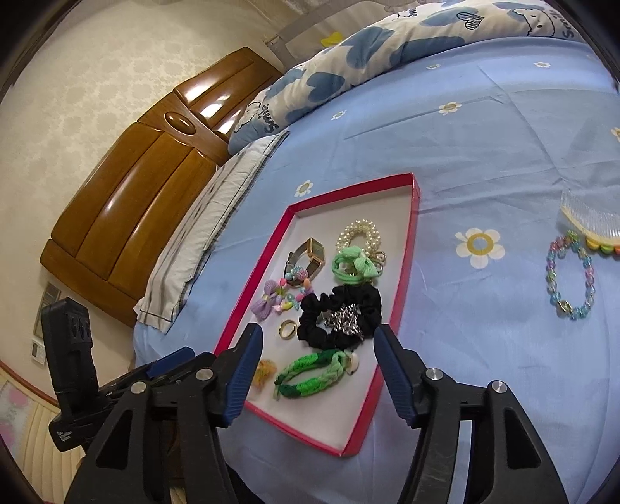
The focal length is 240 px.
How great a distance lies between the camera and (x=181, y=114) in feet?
2.824

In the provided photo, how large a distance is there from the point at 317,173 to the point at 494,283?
0.379 meters

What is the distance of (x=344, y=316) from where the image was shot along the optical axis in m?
0.203

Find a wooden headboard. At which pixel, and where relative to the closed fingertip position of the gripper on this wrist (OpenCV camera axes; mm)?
(128,194), offset (-760, -329, 588)

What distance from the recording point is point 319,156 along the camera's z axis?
486mm

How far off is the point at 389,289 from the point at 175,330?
1.554ft

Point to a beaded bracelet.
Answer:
(568, 275)

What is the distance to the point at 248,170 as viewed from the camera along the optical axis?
0.686 meters

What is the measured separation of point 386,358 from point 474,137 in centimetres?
31.8

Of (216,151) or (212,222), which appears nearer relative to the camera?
(212,222)

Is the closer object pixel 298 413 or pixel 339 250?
pixel 298 413

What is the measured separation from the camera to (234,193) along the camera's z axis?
2.122 feet

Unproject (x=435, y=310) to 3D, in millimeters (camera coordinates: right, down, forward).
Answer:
(96, 35, 173)

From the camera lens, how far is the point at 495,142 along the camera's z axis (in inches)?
8.23

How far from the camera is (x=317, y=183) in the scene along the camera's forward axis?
0.417 meters

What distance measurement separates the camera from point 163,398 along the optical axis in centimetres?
6.3

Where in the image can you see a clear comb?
(589,217)

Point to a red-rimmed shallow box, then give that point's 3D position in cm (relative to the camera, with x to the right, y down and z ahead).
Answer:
(403, 279), at (7.3, 1.1, 18.8)

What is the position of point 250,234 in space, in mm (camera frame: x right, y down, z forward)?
(-134, -66, 477)

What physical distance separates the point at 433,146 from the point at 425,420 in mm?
338

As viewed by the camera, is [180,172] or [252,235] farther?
[180,172]
